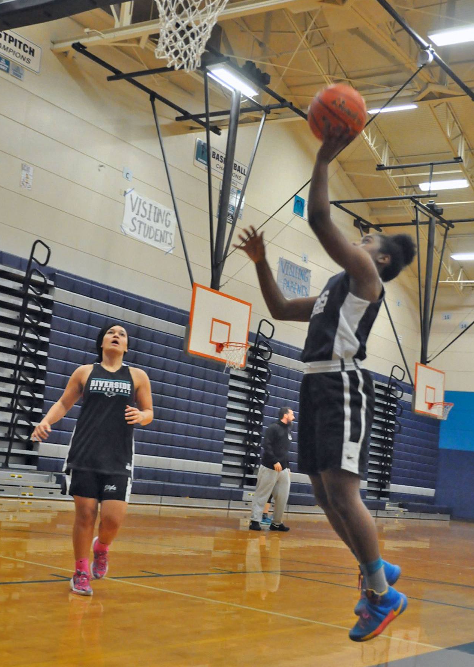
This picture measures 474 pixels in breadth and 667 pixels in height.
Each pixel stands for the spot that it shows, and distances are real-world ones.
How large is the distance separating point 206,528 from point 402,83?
8999 millimetres

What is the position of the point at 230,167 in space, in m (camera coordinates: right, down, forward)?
(-0.10, -2.54, 11.83)

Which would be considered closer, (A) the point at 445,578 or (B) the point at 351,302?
(B) the point at 351,302

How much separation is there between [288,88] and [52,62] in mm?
5899

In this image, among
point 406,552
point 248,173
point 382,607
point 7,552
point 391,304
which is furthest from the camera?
point 391,304

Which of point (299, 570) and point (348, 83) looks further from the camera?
point (348, 83)

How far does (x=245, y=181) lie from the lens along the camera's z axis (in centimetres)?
1285

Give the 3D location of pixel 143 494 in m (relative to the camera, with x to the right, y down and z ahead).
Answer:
(-1.43, 2.45, 11.76)

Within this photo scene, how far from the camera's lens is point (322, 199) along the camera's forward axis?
2995 millimetres

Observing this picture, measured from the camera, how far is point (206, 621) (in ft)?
13.4

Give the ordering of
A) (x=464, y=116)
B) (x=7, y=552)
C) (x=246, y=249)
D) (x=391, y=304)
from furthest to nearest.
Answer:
(x=391, y=304)
(x=464, y=116)
(x=7, y=552)
(x=246, y=249)

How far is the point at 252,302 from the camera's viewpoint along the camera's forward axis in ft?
48.5

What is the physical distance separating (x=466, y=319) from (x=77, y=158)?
13463 mm

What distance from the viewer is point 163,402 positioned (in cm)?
1238

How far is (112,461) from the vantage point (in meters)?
4.67

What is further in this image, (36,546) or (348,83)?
(348,83)

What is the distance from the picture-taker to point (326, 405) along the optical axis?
313 cm

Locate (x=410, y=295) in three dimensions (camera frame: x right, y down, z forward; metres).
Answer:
(4.82, -1.05, 21.36)

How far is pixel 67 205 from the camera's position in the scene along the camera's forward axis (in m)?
11.0

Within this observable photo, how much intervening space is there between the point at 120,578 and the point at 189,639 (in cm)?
162

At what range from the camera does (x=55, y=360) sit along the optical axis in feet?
34.4

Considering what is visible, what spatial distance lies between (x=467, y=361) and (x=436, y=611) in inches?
658

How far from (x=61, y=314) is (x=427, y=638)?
295 inches
